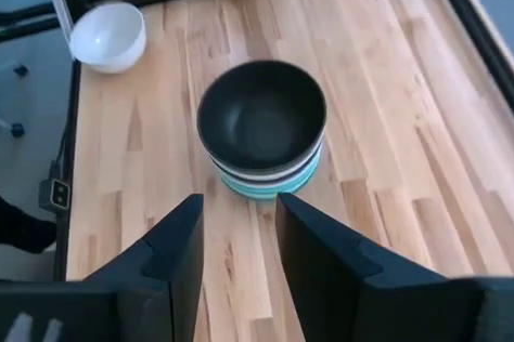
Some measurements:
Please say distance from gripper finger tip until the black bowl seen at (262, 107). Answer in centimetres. Approximately 38.3cm.
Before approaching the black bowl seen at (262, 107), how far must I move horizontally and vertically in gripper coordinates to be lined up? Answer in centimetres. Right: 6.0cm, then down: 6.1cm.
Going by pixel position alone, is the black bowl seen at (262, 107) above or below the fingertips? Above.
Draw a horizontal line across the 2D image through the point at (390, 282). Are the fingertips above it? Yes.
